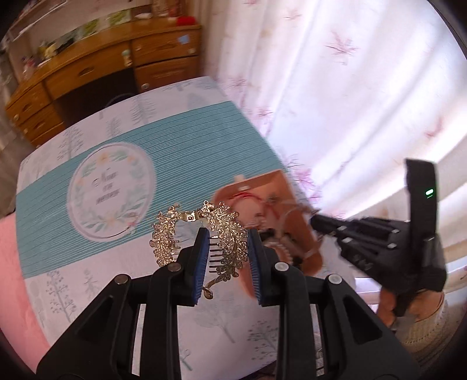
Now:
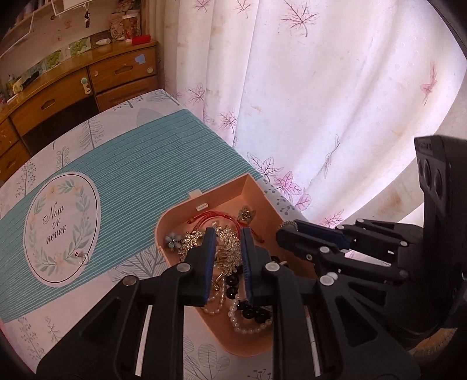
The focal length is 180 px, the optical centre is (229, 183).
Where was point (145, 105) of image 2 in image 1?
[193, 90]
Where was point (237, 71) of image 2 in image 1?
[279, 72]
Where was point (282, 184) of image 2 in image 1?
[301, 178]
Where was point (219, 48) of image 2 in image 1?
[266, 50]
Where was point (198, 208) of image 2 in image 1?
[239, 189]
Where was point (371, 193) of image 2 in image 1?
[370, 202]
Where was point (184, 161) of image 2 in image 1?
[229, 148]
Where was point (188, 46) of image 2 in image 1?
[235, 38]
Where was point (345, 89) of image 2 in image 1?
[367, 114]
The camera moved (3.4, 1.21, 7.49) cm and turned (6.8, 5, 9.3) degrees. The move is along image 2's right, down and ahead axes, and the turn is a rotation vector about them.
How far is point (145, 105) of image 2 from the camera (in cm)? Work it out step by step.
In image 1: (193, 90)
Lens distortion: too large to triangulate
Depth by eye: about 36.9 cm
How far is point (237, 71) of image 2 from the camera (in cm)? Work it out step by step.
In image 1: (279, 72)
Lens distortion: too large to triangulate
Depth by eye: about 41.4 cm
